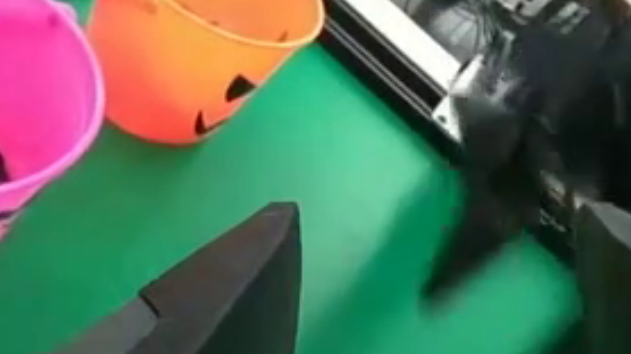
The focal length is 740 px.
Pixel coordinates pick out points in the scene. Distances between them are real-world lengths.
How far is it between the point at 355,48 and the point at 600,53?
448 millimetres

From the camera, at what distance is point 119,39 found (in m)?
0.446

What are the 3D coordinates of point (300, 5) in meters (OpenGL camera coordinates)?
(-0.010, 0.122, -0.516)

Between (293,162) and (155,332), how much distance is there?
0.503 meters

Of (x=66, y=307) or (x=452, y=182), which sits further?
(x=452, y=182)

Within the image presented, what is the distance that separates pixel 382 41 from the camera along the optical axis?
0.728m

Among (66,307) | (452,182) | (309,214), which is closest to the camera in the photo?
(66,307)

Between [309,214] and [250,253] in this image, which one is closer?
[250,253]

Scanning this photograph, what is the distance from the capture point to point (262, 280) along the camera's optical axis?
0.083 meters

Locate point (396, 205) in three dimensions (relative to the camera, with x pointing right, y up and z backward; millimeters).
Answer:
(67, -22, -604)

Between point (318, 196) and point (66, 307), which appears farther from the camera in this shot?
point (318, 196)

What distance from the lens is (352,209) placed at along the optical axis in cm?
57.3

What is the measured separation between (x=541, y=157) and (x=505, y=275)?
0.319m

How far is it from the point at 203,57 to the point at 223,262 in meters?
0.363

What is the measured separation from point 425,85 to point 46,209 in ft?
1.336

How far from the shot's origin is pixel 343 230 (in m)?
0.551

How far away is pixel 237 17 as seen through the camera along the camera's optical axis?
0.549 metres

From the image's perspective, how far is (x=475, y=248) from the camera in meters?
0.334

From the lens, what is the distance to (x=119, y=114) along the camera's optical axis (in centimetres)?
48.6

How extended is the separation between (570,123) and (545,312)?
1.189 feet

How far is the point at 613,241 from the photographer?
0.295 feet

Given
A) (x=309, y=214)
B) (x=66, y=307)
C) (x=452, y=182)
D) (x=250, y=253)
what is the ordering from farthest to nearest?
(x=452, y=182)
(x=309, y=214)
(x=66, y=307)
(x=250, y=253)

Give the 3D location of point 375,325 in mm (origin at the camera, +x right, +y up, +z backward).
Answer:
(42, -100, -509)
